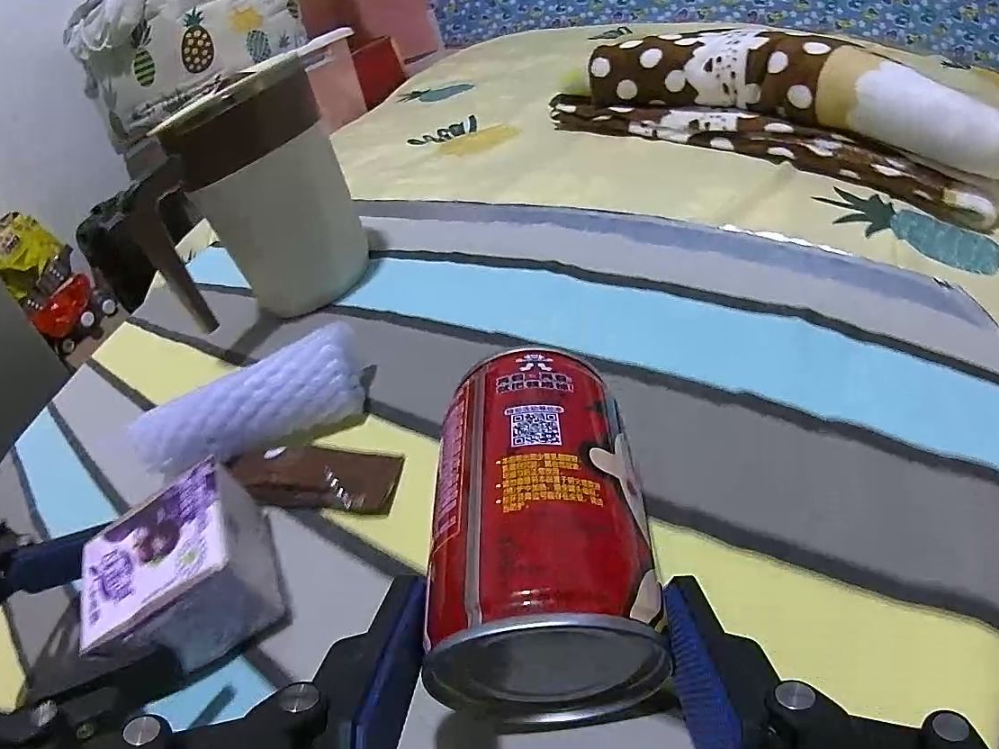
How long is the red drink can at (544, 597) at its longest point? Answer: 9.1 centimeters
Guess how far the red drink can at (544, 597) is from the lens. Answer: 9.3 centimeters
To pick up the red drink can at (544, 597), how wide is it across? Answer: 4.4 centimeters
